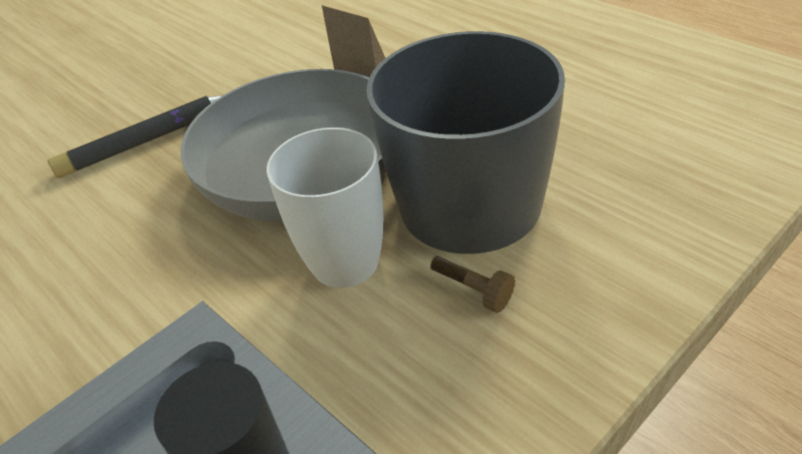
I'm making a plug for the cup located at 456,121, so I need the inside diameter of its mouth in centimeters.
9 centimeters

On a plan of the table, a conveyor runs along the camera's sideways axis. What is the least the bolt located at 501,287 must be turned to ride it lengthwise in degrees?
36°

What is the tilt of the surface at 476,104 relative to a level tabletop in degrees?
84°

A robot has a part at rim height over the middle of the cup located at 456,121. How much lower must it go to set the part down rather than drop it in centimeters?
7 centimeters

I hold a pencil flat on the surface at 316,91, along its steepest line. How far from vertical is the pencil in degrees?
26°

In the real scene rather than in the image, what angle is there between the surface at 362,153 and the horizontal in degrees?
89°

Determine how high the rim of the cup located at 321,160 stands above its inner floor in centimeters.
6 centimeters

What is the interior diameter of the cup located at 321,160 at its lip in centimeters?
5 centimeters

